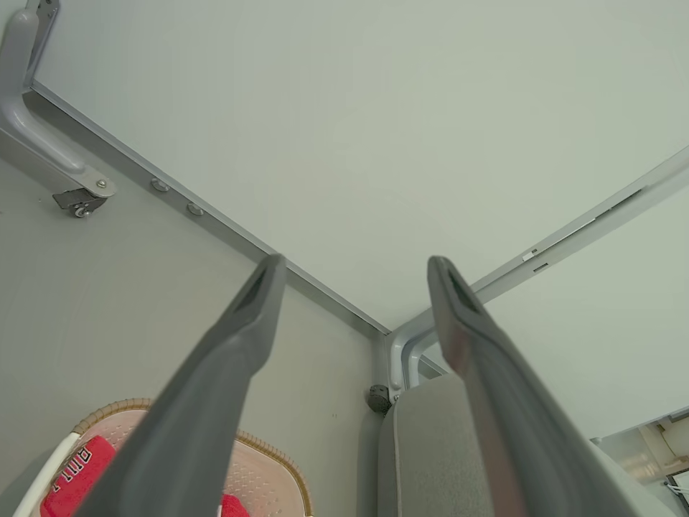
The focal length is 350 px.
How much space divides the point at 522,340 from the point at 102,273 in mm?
951

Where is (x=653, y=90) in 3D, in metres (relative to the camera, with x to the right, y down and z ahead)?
(0.508, -0.277, 0.545)

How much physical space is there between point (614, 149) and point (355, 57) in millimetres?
490

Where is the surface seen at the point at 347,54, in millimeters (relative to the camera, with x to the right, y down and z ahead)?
(4, -313, 529)

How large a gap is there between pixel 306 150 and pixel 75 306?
0.432 m

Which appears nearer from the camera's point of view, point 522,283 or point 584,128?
point 584,128

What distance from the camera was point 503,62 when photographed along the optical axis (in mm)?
531

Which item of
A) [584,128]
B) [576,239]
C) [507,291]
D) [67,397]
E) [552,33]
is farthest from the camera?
[507,291]

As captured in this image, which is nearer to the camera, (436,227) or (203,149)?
(203,149)

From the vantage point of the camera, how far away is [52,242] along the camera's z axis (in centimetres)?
51.7

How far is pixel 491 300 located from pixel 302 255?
1.519 feet

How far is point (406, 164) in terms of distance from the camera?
2.096ft

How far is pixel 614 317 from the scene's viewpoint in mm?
866

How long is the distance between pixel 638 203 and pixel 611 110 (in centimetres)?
22.2

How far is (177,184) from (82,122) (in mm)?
186

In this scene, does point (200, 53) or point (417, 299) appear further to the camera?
point (417, 299)

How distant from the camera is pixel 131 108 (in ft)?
1.920

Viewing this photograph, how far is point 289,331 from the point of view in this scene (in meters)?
0.770

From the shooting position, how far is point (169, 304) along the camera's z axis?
602 mm

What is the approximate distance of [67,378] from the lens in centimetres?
44.4

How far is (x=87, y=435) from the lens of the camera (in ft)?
1.045

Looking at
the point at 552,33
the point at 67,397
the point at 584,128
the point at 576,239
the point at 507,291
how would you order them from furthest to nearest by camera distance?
the point at 507,291
the point at 576,239
the point at 584,128
the point at 552,33
the point at 67,397

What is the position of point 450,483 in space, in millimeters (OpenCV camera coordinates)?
(158, 336, 526)
